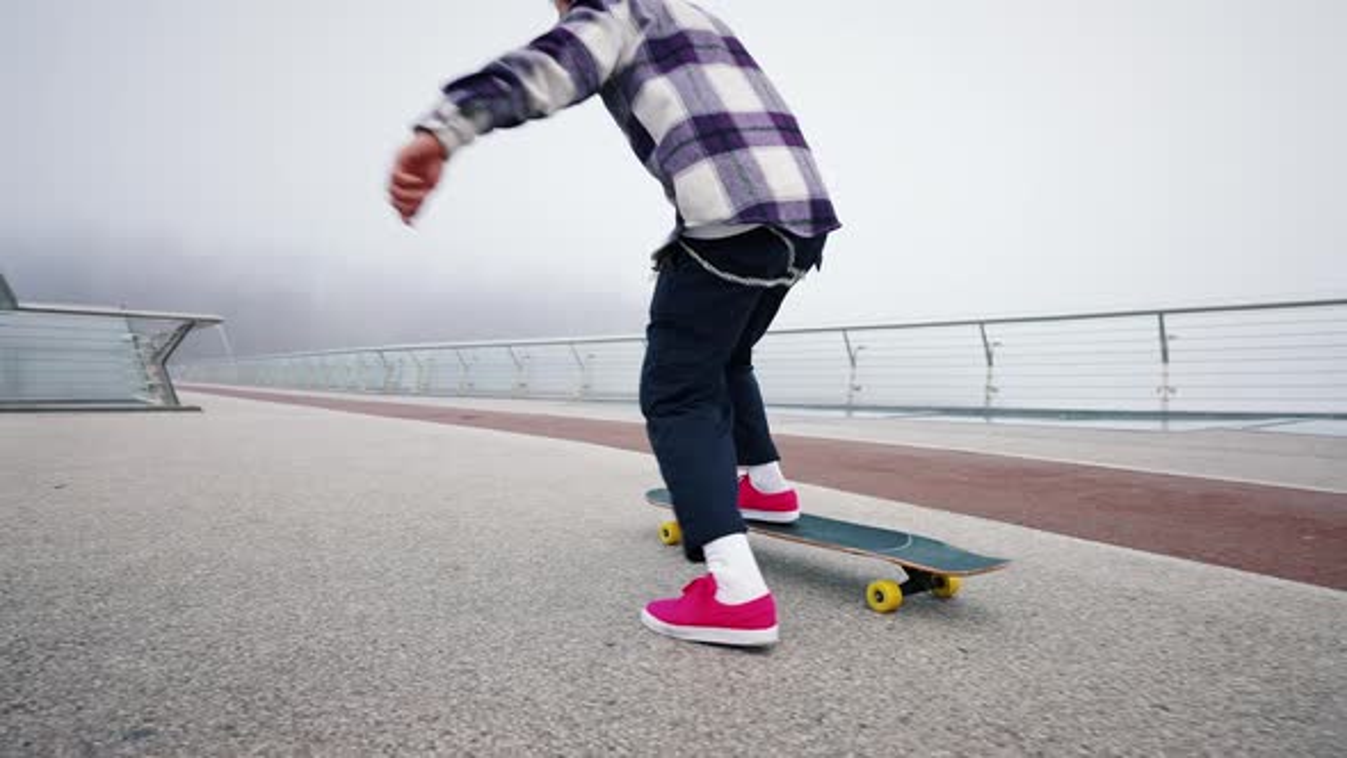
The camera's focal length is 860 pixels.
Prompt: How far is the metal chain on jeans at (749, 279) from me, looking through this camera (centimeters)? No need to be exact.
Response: 191cm

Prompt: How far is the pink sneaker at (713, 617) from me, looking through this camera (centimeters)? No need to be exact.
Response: 183cm

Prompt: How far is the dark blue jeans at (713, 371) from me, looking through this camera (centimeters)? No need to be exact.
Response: 194cm

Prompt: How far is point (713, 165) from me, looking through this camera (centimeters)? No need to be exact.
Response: 185cm

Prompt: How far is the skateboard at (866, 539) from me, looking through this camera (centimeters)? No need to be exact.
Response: 224cm

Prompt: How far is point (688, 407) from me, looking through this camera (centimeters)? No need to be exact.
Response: 194cm

